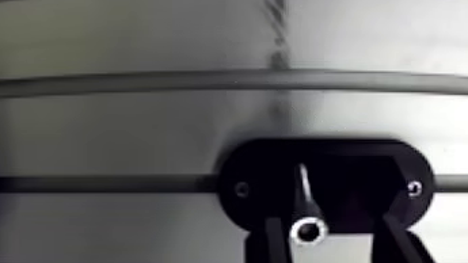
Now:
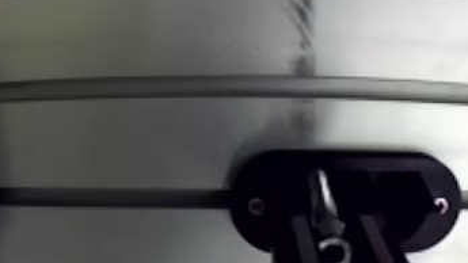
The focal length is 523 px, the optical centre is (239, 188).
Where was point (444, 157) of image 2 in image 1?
[417, 144]
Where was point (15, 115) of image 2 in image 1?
[18, 110]
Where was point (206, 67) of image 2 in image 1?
[191, 63]
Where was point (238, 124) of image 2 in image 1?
[220, 114]
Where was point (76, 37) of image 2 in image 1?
[73, 38]
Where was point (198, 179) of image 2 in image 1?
[185, 166]
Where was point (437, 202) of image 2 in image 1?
[411, 186]
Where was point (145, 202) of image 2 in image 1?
[137, 189]
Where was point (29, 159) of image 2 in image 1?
[30, 150]
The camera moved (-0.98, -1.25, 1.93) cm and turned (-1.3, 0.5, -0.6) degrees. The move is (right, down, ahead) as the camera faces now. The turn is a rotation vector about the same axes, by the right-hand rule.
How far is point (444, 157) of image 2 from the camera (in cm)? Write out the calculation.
In image 1: (417, 144)
Lens distortion: too large to triangulate
Depth by eye ≈ 22.5 cm
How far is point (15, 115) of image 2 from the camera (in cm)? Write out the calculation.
In image 1: (18, 110)
Lens distortion: too large to triangulate
Depth by eye ≈ 22.3 cm
